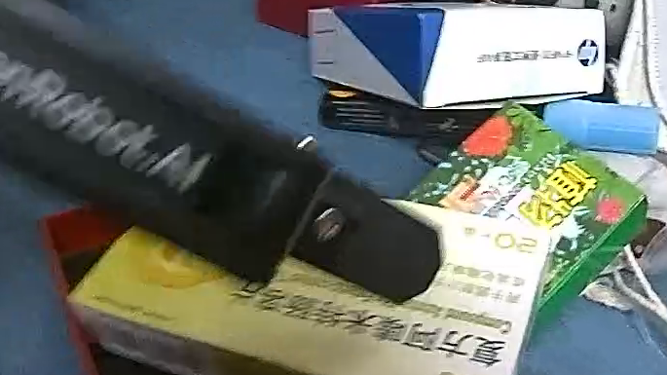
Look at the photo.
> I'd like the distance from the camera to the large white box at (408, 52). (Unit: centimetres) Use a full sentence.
From the lens, the large white box at (408, 52) is about 23.3 centimetres away.
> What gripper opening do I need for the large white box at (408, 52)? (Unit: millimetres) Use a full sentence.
The true width of the large white box at (408, 52) is 33 millimetres.
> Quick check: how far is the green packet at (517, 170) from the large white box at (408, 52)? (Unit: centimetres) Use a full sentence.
Between the green packet at (517, 170) and the large white box at (408, 52), the distance is 5.3 centimetres.
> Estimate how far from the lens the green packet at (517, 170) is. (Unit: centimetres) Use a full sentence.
Seen from the camera, the green packet at (517, 170) lies at a depth of 23.0 centimetres.
